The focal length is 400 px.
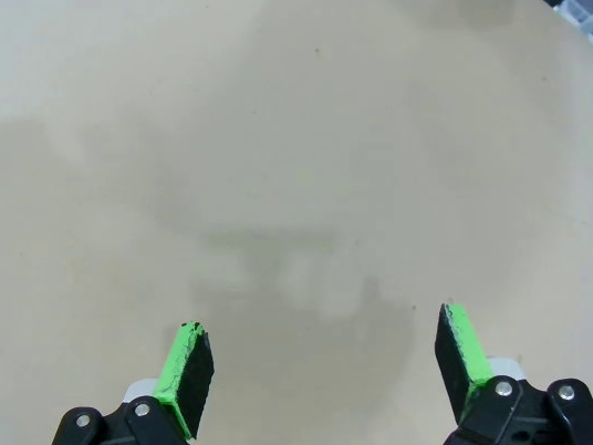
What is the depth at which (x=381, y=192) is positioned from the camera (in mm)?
257

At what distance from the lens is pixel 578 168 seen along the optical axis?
0.280 metres

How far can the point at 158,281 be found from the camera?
236 millimetres

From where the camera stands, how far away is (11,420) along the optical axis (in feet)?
0.696

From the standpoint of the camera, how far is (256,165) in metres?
0.250

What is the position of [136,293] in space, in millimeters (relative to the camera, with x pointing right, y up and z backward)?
(-99, -44, -233)

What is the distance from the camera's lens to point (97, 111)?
0.797ft

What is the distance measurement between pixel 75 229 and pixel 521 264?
312 mm

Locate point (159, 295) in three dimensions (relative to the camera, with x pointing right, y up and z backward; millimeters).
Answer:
(-84, -45, -235)

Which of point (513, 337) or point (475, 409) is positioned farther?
point (513, 337)

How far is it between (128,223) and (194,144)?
0.065 metres

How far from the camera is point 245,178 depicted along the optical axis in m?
0.248

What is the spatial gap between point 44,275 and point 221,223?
0.414ft

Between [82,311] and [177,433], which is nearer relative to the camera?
[177,433]

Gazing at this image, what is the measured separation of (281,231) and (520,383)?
0.177 metres

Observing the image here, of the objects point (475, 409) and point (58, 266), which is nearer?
point (475, 409)

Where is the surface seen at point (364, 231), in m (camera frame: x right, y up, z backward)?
(0.043, -0.006, -0.253)

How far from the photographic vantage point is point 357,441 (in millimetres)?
237

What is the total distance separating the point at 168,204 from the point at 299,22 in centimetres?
15.8

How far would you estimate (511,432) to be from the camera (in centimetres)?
8.1

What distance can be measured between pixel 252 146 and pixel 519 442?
217 millimetres
